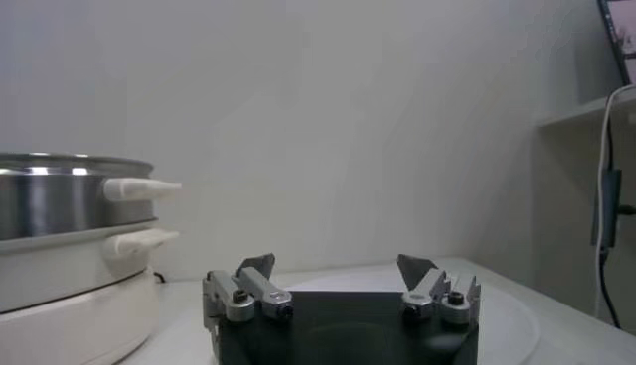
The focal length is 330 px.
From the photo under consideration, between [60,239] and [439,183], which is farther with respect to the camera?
[439,183]

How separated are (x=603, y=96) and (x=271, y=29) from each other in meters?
0.726

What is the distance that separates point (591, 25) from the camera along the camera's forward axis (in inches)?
27.72

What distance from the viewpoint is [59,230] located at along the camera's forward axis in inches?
11.63

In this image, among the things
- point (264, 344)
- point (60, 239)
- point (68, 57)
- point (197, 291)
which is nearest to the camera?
point (264, 344)

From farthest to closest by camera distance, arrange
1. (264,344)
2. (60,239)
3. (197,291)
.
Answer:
(197,291) → (60,239) → (264,344)

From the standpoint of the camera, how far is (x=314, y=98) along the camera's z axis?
686 mm

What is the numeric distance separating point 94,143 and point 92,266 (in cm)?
48.8

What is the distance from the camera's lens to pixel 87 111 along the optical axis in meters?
0.691

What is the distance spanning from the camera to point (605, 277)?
0.677 meters

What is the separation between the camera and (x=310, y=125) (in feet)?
2.251

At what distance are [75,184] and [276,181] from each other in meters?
0.404

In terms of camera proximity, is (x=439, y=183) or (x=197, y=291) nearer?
(x=197, y=291)

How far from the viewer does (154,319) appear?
1.342 ft

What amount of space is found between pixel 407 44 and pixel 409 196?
0.321m

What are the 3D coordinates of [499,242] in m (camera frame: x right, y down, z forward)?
(0.375, 0.119, 0.692)

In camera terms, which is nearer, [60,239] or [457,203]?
[60,239]

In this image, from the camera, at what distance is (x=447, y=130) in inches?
27.15

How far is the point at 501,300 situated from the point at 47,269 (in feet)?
1.496

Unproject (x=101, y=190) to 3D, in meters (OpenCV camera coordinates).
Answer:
(-0.221, 0.005, 0.329)

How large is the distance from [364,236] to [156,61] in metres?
0.568

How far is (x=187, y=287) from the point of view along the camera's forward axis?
63.8 centimetres

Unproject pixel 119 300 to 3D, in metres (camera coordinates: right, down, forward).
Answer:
(-0.212, 0.120, 0.343)
